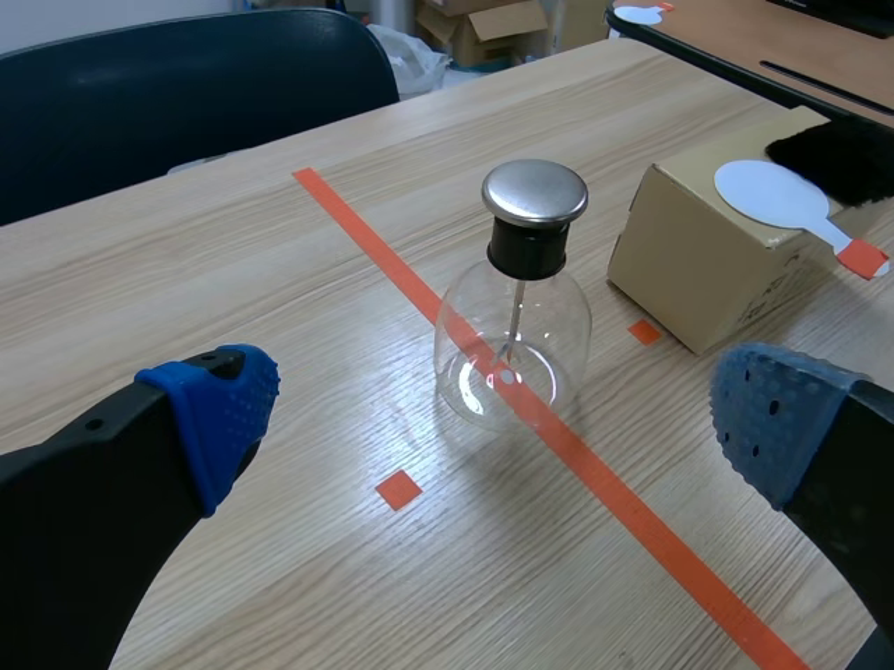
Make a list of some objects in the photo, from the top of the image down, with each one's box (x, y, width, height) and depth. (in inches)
brown cardboard box: [416, 0, 132, 67], 78.2 in
black chair: [0, 8, 398, 218], 20.1 in
white plastic bag: [369, 25, 79, 74], 76.5 in
brown cardboard box: [608, 107, 280, 246], 14.2 in
black fluffy object: [765, 117, 129, 90], 14.3 in
clear glass pump bottle: [434, 159, 158, 271], 11.4 in
white paper cutout: [714, 161, 138, 94], 13.7 in

